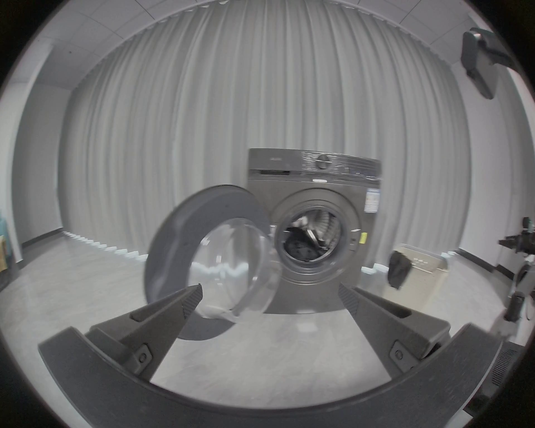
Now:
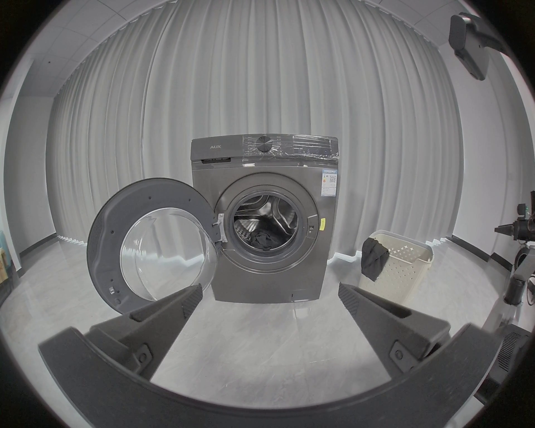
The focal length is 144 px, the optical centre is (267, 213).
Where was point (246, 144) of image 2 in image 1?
[305, 160]
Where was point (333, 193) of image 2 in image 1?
[375, 210]
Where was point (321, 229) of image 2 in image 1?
[361, 242]
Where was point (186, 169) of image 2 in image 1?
[219, 176]
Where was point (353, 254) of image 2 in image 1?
[372, 266]
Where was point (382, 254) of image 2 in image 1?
[407, 265]
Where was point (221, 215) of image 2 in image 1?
[272, 226]
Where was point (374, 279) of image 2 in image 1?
[398, 288]
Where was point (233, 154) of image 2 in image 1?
[292, 168]
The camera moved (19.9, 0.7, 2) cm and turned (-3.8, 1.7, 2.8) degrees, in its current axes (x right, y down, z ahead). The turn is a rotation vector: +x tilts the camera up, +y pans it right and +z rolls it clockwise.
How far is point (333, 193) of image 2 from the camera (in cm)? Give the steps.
Same point in image 1: (375, 210)
Lens distortion: too large to triangulate
Depth ~ 56.2 cm
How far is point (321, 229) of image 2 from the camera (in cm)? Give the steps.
Same point in image 1: (361, 242)
Lens distortion: too large to triangulate
Depth ~ 60.6 cm
